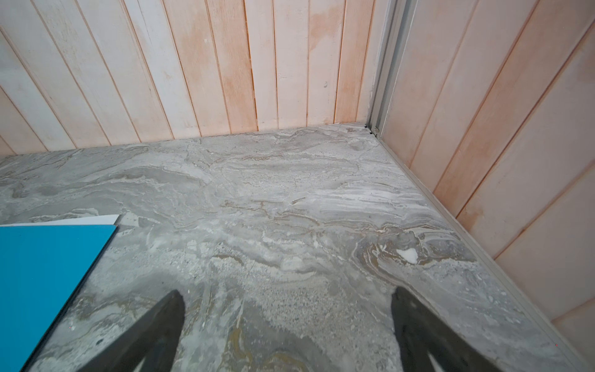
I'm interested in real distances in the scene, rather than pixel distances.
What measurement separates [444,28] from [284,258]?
0.40 metres

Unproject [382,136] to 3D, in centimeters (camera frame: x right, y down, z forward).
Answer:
(24.3, -10.4, 50.8)

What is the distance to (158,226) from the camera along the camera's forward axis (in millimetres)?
281

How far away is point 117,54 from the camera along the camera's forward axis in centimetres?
39.7

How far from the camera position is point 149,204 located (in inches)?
12.31

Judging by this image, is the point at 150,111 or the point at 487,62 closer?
the point at 487,62

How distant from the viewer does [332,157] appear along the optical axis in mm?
381

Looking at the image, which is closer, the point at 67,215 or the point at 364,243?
the point at 364,243

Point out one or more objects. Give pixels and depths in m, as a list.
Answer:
- folder (42, 273): 0.231 m

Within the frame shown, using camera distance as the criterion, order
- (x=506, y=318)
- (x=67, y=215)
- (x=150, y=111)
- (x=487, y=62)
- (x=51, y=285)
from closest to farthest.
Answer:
(x=506, y=318) < (x=51, y=285) < (x=487, y=62) < (x=67, y=215) < (x=150, y=111)

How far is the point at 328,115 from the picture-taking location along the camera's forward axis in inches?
19.78

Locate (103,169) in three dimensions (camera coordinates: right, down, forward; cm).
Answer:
(-33.3, -2.2, 38.6)

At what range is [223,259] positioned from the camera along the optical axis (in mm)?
240

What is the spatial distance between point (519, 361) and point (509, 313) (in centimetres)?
3.8

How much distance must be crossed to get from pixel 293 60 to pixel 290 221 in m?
0.33

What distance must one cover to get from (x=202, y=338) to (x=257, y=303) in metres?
0.05

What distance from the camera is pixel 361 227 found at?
0.27 meters

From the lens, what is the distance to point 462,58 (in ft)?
0.97
